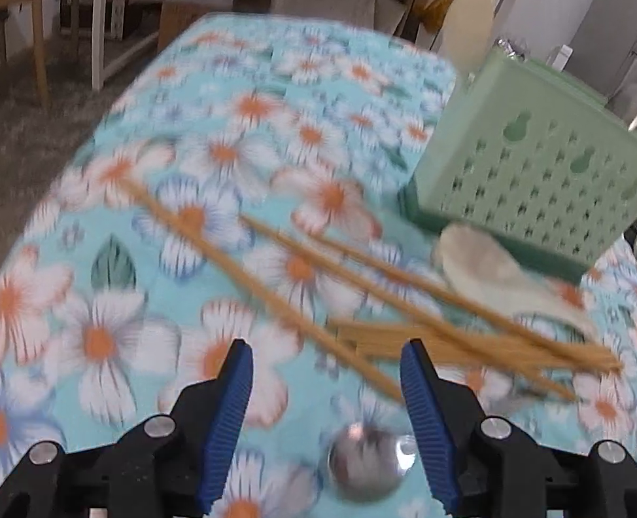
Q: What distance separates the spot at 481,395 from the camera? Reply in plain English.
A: From where the picture was taken, the spot at 481,395 is about 0.199 meters away.
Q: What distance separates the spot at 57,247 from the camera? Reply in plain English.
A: From where the picture was taken, the spot at 57,247 is about 0.181 meters away.
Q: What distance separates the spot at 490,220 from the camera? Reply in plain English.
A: From where the picture was taken, the spot at 490,220 is about 0.265 meters away.
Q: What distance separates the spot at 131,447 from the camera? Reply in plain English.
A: From where the picture was taken, the spot at 131,447 is about 0.068 meters away.
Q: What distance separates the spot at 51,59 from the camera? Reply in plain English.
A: From where the picture was taken, the spot at 51,59 is about 1.142 meters away.
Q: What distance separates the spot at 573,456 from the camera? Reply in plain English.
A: From where the picture was taken, the spot at 573,456 is about 0.066 meters away.
